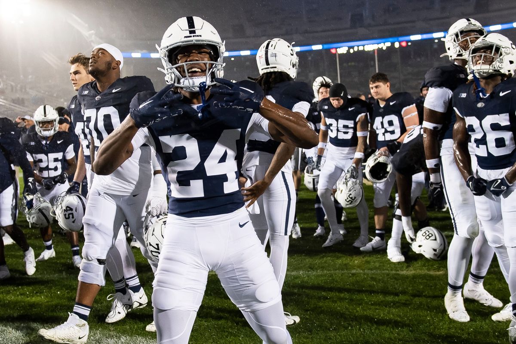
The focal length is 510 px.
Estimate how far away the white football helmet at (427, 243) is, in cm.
381.2
